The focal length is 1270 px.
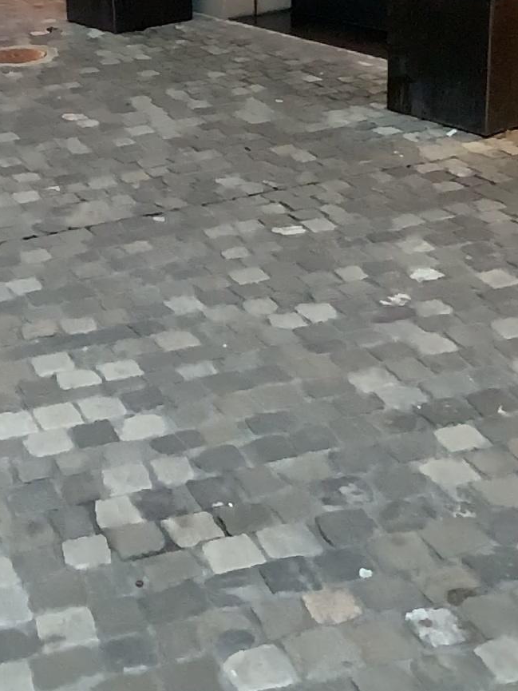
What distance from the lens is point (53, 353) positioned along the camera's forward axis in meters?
3.03

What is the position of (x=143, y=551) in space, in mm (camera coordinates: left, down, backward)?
(207, 361, -2306)

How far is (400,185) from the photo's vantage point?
4137 millimetres

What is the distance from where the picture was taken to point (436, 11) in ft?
15.2

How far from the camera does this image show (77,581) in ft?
7.30

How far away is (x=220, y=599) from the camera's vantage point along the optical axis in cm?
218

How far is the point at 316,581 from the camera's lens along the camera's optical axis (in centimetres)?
223

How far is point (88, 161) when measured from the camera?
4405 millimetres

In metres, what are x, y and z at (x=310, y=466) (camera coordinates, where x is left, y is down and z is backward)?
(-0.10, 0.23, -2.57)

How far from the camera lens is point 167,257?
359 cm

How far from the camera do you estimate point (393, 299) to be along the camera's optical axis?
3.31m
